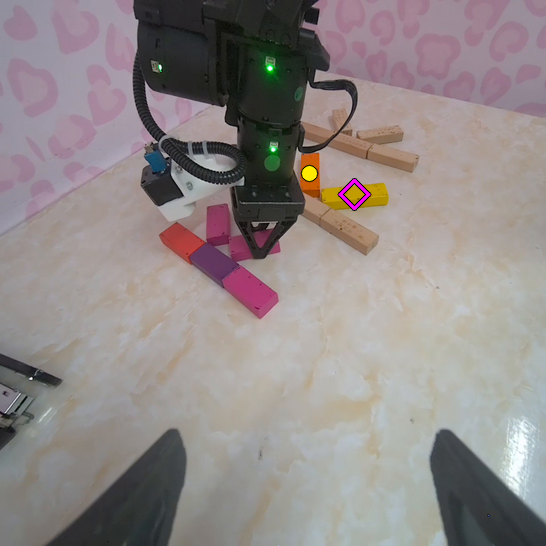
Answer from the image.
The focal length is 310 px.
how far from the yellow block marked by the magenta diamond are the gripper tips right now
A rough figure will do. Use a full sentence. The yellow block marked by the magenta diamond sits 14 inches from the gripper's fingertips.
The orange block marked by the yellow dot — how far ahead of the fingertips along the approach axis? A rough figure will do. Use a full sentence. Looking down the gripper's axis, the fingertips are behind the orange block marked by the yellow dot by 16 inches.
